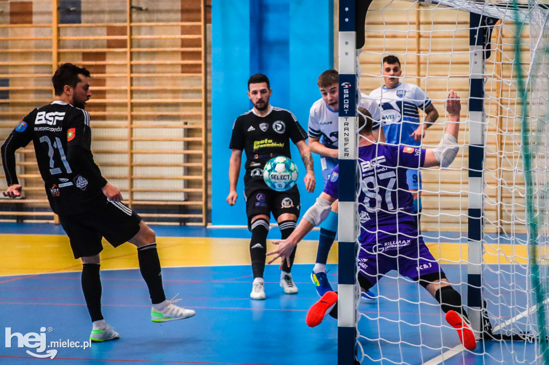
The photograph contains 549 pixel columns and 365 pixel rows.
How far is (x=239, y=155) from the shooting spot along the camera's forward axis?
10969 millimetres

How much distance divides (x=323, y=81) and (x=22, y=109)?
41.5ft

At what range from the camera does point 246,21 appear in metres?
18.7

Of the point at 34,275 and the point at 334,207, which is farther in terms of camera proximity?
the point at 34,275

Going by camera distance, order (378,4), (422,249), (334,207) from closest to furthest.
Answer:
(422,249)
(334,207)
(378,4)

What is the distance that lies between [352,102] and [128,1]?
47.3ft

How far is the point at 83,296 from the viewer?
9.99 meters

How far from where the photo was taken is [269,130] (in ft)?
35.2

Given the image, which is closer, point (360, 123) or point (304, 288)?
point (360, 123)

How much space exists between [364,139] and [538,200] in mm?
1268

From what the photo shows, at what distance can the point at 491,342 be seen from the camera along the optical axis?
742cm

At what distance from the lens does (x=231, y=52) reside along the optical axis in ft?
61.7

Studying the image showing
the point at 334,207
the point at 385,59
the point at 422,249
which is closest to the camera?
the point at 422,249

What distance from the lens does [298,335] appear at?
7.69 m

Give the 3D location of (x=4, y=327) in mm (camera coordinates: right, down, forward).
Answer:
(-1717, 924, 8062)

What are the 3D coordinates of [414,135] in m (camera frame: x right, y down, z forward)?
(1.33, -0.45, 12.11)

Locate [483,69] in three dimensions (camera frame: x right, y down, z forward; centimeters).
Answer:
(123, -67, 749)

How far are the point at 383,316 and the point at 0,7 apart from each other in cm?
1413

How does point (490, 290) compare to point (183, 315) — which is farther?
point (490, 290)

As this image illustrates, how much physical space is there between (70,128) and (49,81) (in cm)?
1410

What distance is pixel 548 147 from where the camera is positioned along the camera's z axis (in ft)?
22.6

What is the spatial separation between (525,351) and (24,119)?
317cm

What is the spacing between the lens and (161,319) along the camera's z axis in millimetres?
7840
